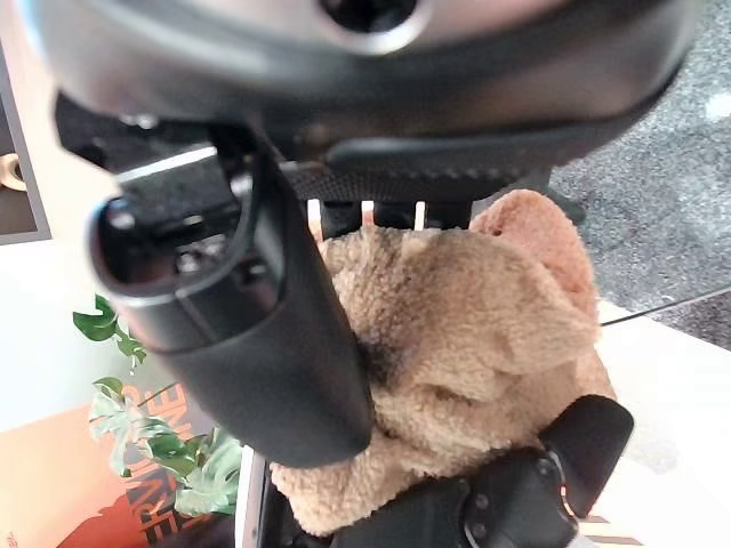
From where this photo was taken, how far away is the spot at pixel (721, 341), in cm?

About 48 cm.

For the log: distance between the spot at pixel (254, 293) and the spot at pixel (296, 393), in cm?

Estimated: 3 cm.

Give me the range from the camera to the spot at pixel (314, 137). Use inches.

It's roughly 2 in from the lens.

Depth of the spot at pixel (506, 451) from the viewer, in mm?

About 102 mm from the camera.

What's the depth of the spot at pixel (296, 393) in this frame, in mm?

Roughly 80 mm.

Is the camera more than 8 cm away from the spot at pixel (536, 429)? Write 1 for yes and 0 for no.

1

